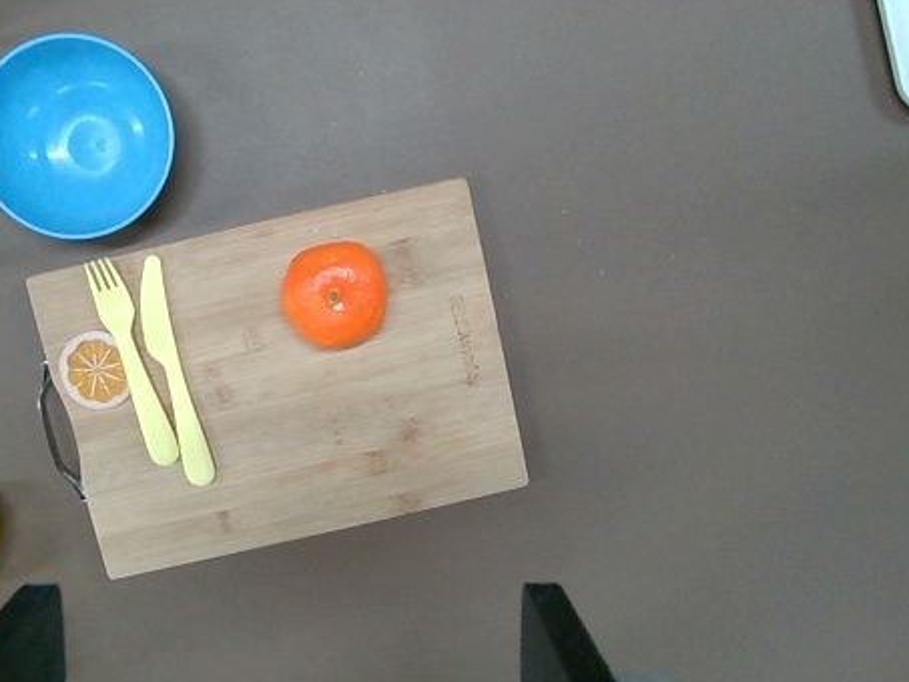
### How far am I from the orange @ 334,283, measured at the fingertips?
around 36.4 cm

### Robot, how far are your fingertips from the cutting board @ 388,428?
around 42.2 cm

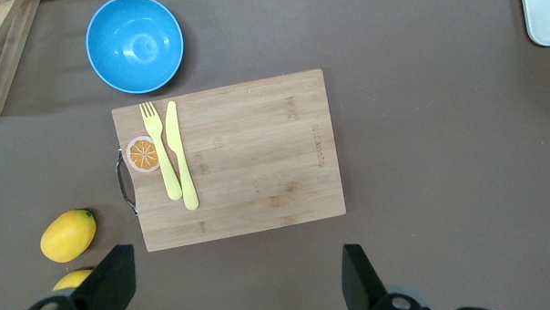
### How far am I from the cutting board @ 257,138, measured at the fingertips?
around 38.8 cm

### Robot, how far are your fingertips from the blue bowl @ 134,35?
around 44.5 cm

